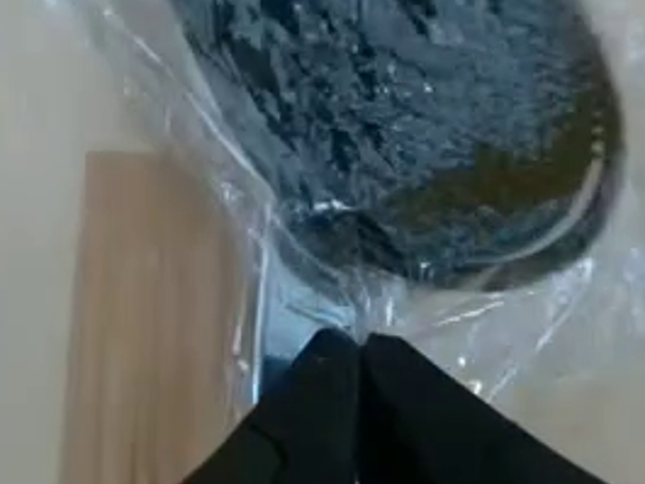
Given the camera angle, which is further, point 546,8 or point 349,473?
point 546,8

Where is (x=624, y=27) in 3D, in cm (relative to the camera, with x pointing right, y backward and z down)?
(5.5, -14.6, -3.9)

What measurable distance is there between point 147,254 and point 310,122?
35mm

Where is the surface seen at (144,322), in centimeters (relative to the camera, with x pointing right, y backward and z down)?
(-3.0, -13.1, 1.3)

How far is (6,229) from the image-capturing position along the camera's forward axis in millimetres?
129

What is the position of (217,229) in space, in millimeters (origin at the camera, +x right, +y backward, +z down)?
(-18, -133, -2)

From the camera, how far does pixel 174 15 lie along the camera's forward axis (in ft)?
0.42

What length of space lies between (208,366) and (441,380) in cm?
5.5

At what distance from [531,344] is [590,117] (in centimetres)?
4.0

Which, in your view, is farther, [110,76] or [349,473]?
[110,76]

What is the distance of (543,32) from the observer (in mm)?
136

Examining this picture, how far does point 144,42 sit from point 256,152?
28mm

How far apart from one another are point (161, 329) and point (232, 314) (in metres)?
0.01

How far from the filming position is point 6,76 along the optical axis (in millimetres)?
130

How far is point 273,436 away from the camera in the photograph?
7.2 centimetres

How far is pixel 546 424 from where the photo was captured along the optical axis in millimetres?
138

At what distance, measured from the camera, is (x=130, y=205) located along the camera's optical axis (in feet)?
0.43

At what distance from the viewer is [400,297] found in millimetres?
127

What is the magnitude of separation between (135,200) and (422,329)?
0.05 m

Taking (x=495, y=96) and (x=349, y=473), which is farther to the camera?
(x=495, y=96)

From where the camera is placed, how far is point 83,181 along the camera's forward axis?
0.13 metres
